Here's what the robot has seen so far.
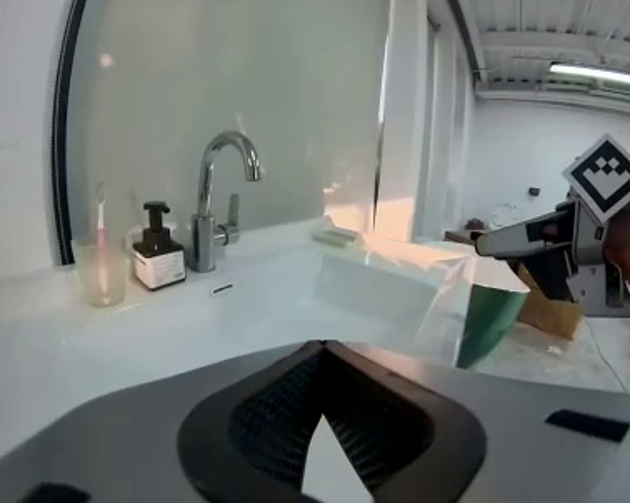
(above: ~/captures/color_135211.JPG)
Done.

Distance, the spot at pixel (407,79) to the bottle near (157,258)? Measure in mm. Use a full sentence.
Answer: The estimated distance from the bottle near (157,258) to the spot at pixel (407,79) is 1724 millimetres.
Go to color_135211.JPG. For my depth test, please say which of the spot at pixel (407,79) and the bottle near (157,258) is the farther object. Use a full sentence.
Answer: Depth comparison of the spot at pixel (407,79) and the bottle near (157,258): the farther is the spot at pixel (407,79).
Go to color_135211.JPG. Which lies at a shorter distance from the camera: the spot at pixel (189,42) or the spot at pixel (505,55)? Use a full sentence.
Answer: Of the spot at pixel (189,42) and the spot at pixel (505,55), the lower depth value goes to the spot at pixel (189,42).
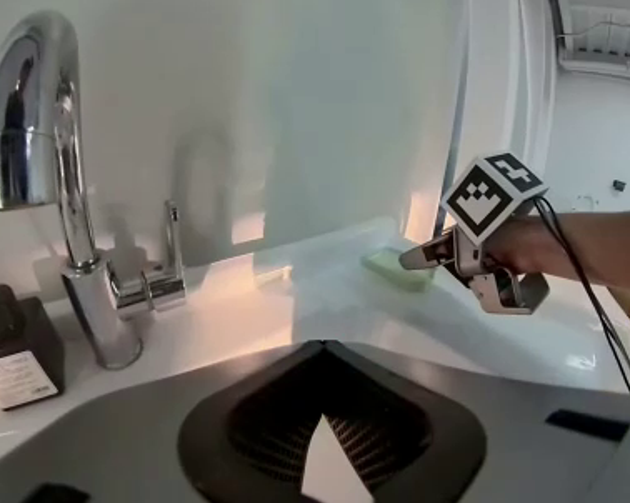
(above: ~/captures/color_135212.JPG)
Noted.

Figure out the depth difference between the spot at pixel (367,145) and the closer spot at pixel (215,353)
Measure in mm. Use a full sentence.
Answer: Depth-wise, the spot at pixel (367,145) exceeds the spot at pixel (215,353) by 358 millimetres.
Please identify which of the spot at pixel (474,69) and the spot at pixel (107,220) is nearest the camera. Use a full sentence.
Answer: Of the spot at pixel (474,69) and the spot at pixel (107,220), the shallower in depth is the spot at pixel (107,220).
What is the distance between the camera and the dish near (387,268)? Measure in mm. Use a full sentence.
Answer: The dish near (387,268) is at a depth of 415 millimetres.
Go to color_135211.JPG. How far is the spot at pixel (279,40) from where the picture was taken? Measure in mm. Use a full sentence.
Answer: The z-distance from the camera to the spot at pixel (279,40) is 666 millimetres.
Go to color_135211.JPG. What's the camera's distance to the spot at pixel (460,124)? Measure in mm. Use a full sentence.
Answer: The camera sees the spot at pixel (460,124) at a depth of 2776 millimetres.
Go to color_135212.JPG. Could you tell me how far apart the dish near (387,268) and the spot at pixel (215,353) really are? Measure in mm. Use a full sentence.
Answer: The Euclidean distance from the dish near (387,268) to the spot at pixel (215,353) measures 290 millimetres.
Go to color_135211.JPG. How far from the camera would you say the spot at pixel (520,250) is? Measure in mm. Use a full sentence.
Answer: The z-distance from the camera to the spot at pixel (520,250) is 220 millimetres.
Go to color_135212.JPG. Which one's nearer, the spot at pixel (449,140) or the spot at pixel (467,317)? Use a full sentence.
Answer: Between the spot at pixel (467,317) and the spot at pixel (449,140), the nearer to the camera turns out to be the spot at pixel (467,317).
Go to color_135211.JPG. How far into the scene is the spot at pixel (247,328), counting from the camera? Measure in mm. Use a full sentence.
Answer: Looking through the camera, the spot at pixel (247,328) is about 487 millimetres away.
